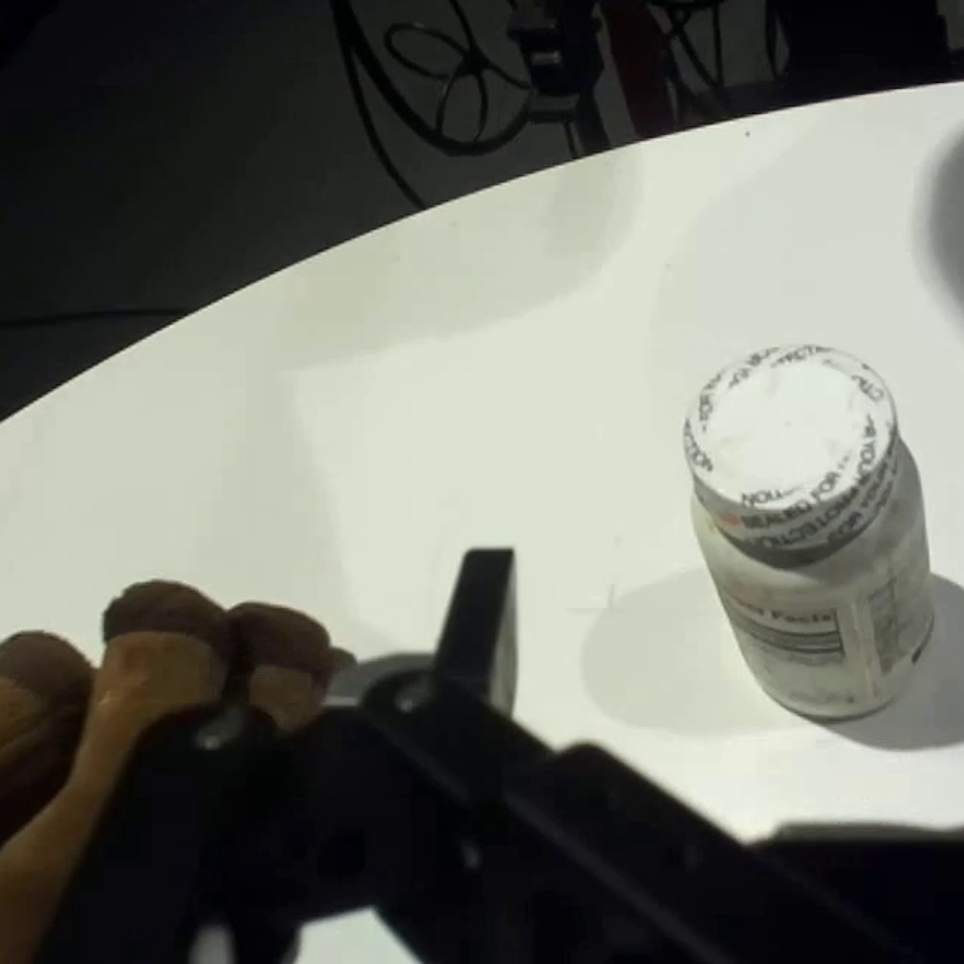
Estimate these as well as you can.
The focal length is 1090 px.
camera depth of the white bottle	0.206 m
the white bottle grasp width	0.044 m
